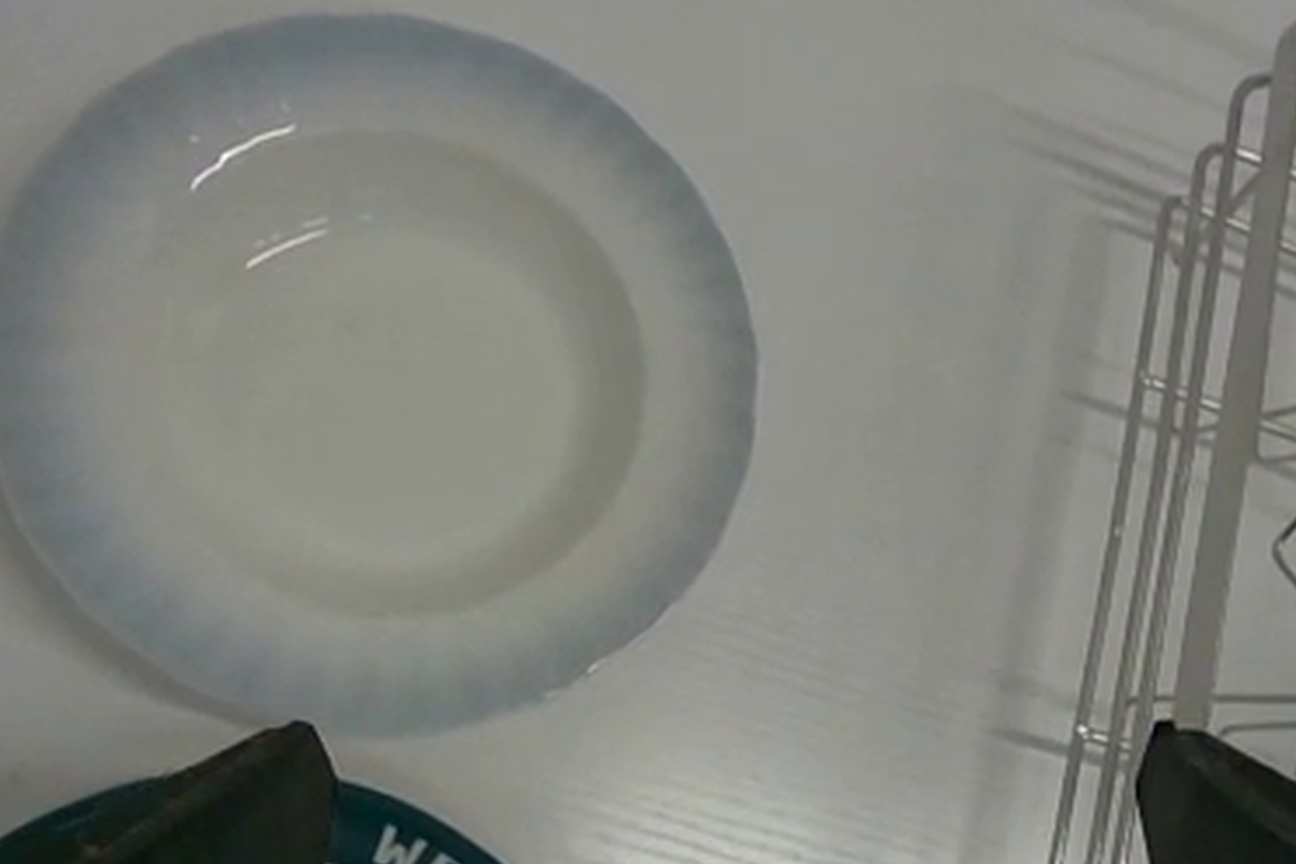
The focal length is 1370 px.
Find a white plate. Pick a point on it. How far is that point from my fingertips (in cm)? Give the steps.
Where the fingertips would meet: at (728, 758), depth ≈ 14.9 cm
White plate: at (371, 332), depth ≈ 35.2 cm
Forward = object depth - fingertip depth = 35.2 - 14.9 = 20.3 cm
Right of the fingertips ≈ -10.1 cm
Down from the fingertips ≈ -8.4 cm
Straight-line distance = sqrt(forward^2 + right^2 + down^2) = sqrt(20.3^2 + (-10.1)^2 + (-8.4)^2) = 24.2 cm
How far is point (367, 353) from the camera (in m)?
0.351
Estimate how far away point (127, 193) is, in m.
0.328
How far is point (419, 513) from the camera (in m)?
0.346
